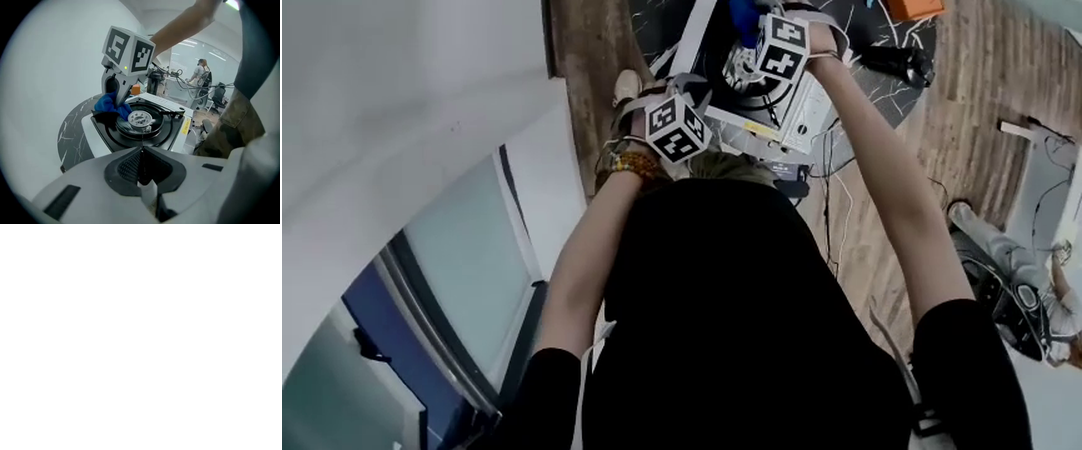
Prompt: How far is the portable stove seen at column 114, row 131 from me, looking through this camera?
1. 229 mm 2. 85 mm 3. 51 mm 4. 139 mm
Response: 4

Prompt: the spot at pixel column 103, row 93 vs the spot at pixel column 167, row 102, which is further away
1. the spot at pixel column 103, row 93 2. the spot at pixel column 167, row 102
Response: 2

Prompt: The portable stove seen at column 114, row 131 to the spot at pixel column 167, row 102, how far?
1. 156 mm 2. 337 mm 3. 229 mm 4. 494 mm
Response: 3

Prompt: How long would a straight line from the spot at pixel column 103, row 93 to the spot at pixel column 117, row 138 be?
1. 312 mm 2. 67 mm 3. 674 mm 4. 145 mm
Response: 4

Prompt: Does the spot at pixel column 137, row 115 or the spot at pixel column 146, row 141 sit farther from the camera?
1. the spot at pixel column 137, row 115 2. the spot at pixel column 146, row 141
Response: 1

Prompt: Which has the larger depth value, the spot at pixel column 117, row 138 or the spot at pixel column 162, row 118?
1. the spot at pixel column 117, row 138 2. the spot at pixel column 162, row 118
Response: 2

